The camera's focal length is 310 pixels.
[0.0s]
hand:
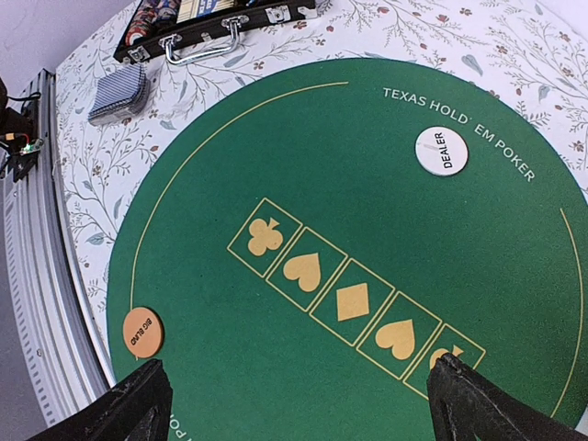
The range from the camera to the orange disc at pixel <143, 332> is 26cm.
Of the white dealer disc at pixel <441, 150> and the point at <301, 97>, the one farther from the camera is the point at <301, 97>.
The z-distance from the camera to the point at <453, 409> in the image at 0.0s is 8cm.
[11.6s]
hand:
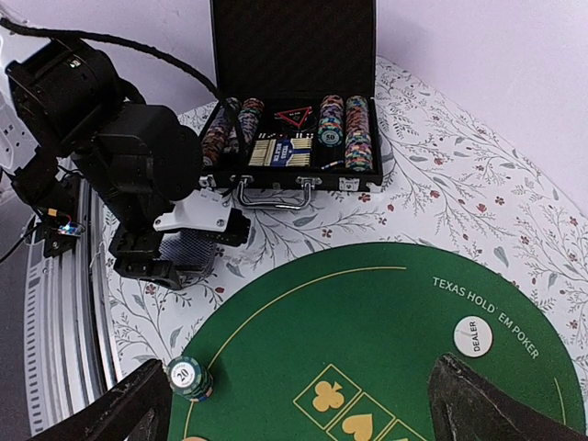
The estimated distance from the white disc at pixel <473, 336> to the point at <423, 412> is 10cm.
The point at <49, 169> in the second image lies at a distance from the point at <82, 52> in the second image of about 32cm.
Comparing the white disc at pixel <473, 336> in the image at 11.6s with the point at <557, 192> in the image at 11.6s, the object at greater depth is the point at <557, 192> in the image at 11.6s.
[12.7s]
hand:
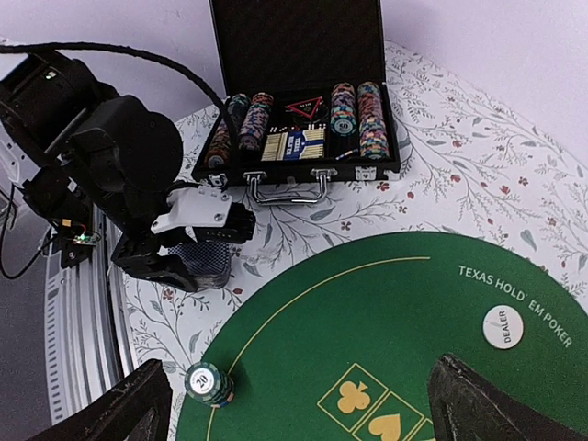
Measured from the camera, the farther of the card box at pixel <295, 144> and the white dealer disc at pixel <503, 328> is the card box.
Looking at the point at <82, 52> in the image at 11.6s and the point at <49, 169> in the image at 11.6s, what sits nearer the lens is the point at <82, 52> in the image at 11.6s.
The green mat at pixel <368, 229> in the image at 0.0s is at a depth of 24cm.
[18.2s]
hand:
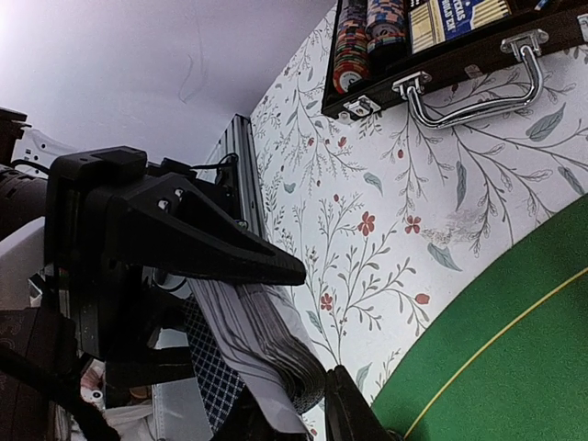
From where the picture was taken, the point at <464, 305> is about 17cm away.
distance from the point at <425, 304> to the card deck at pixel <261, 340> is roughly 14cm
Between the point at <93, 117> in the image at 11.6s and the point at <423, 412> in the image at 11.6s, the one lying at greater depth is the point at <423, 412> in the image at 11.6s.
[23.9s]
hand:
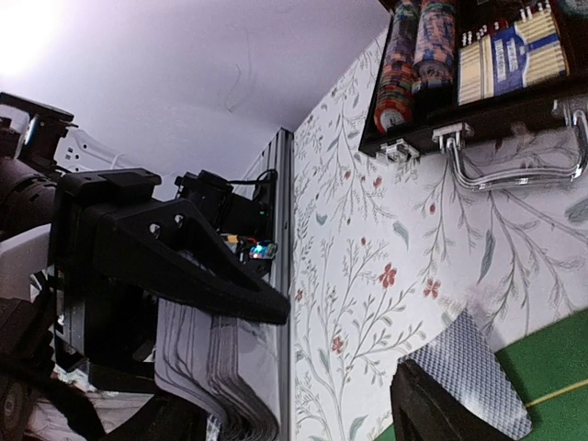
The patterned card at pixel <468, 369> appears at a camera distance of 15cm.
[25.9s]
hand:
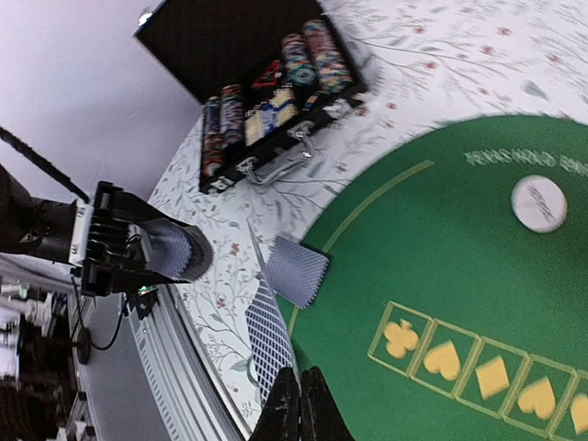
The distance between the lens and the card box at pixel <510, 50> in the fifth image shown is 16cm.
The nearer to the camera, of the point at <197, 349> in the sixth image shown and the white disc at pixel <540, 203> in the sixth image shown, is the white disc at pixel <540, 203> in the sixth image shown.
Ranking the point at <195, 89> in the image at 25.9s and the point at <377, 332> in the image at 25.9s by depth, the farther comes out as the point at <195, 89> in the image at 25.9s.
